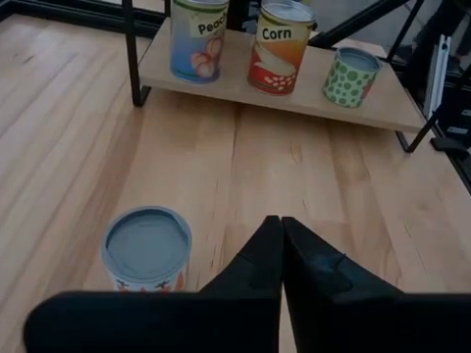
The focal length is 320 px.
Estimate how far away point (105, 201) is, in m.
0.323
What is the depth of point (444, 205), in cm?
42.4
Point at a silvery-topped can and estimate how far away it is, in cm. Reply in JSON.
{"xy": [146, 244], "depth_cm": 22.4}
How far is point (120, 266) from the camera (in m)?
0.210
